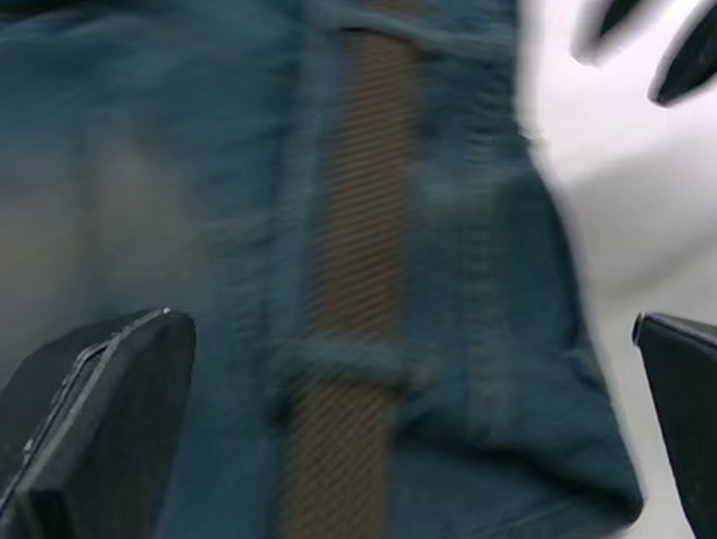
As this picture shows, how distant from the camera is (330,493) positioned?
0.21 m

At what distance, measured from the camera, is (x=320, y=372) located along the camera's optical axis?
23.7cm

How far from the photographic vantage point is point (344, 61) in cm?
35.2

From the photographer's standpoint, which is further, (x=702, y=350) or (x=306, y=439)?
(x=306, y=439)

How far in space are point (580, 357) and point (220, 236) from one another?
0.15m

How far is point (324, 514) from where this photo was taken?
0.21 metres

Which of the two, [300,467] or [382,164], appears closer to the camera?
[300,467]

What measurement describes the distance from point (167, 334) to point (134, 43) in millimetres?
293

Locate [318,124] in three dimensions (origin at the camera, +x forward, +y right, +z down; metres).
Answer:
(0.322, -0.019, -0.067)

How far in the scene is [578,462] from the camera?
0.750 feet

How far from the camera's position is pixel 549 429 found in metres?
0.23

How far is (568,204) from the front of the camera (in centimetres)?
32.2

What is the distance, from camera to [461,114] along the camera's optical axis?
336mm

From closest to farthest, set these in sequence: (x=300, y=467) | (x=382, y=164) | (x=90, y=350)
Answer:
(x=90, y=350) → (x=300, y=467) → (x=382, y=164)

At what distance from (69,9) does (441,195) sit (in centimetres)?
21.4

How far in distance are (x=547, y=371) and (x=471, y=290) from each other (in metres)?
0.04

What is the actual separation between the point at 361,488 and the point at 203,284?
102 mm

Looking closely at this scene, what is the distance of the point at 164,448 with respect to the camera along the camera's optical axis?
87 mm

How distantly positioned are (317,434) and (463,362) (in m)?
0.06

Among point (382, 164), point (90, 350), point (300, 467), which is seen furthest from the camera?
point (382, 164)

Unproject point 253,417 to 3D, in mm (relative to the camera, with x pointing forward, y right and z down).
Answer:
(234, -36, 51)

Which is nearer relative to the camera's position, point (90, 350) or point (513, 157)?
point (90, 350)

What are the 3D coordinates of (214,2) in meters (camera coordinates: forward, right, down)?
(0.369, -0.077, -0.141)
